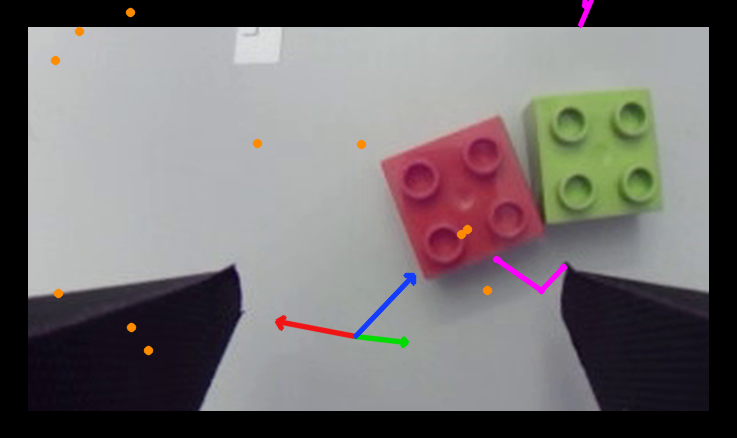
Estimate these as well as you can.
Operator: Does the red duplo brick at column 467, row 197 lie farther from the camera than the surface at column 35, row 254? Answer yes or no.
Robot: no
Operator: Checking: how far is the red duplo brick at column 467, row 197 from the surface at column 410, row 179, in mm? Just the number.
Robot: 14
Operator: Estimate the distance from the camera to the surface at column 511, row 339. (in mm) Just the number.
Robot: 141
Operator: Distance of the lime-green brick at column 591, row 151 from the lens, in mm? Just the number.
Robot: 116
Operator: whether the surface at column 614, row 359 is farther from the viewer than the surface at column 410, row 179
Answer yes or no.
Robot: no
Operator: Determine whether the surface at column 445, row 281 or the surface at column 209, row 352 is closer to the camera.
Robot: surface at column 209, row 352
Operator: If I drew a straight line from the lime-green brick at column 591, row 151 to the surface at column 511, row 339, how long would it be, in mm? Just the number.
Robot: 57
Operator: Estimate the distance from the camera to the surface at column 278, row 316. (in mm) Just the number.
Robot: 151
